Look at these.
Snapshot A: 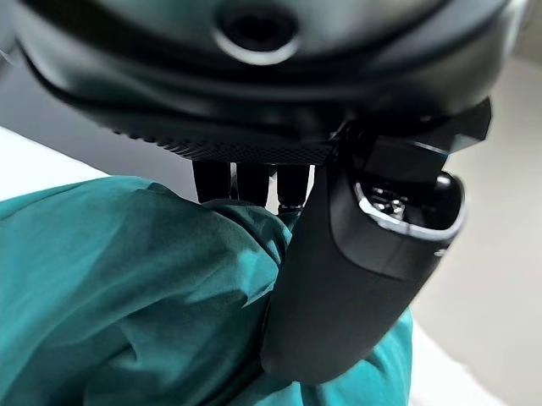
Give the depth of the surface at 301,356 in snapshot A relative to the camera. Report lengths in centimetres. Approximately 8.3 cm.
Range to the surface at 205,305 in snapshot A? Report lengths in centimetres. Approximately 8.4 cm.
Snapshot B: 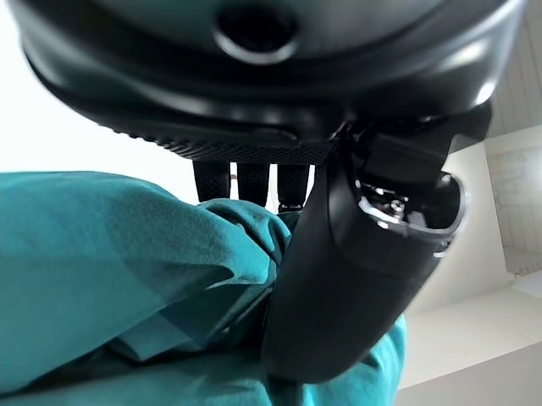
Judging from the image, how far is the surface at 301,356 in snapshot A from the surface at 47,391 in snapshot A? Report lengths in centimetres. Approximately 8.6 cm.
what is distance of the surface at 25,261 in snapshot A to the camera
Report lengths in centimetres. Approximately 9.4 cm.
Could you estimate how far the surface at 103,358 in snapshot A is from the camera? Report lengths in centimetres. Approximately 8.3 cm.
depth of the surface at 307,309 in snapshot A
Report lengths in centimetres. Approximately 7.4 cm.
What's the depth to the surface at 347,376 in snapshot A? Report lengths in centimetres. Approximately 9.8 cm.
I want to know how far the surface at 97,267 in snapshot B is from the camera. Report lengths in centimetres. Approximately 6.9 cm.
